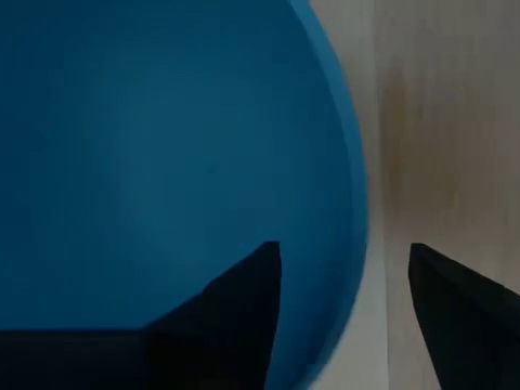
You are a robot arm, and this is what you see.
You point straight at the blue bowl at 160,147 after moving 3 inches left and 1 inch up.
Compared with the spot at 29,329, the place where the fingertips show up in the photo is higher.
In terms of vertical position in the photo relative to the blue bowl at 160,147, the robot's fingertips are further down.
